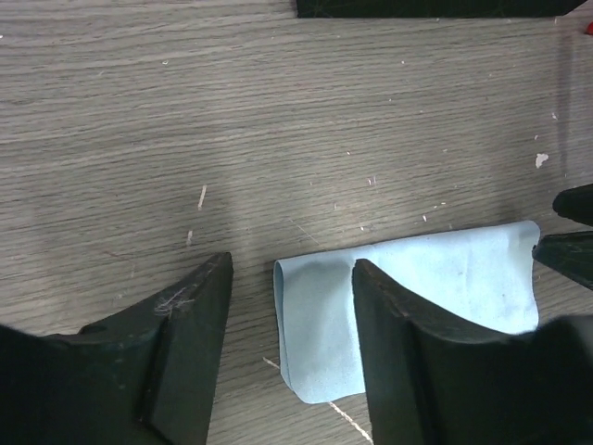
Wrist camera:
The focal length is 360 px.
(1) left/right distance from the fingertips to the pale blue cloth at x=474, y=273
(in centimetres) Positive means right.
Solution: 9.3
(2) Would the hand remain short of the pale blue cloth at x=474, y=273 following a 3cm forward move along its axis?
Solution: nope
